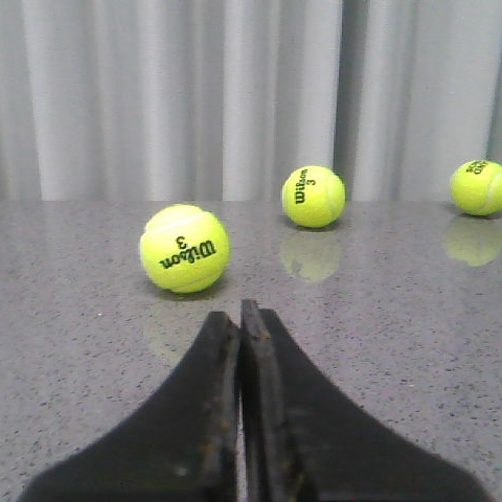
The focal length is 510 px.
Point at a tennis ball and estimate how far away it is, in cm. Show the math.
Location: (185, 245)
Endpoints: (139, 248), (229, 248)
Apparent size = 229 - 139 = 90 px
Real size ≈ 6.7 cm
Depth = focal length × real size / apparent size = 510 × 6.7 / 90 = 38.0 cm
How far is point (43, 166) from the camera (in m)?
0.632
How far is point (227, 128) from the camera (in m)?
0.639
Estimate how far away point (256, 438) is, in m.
0.092
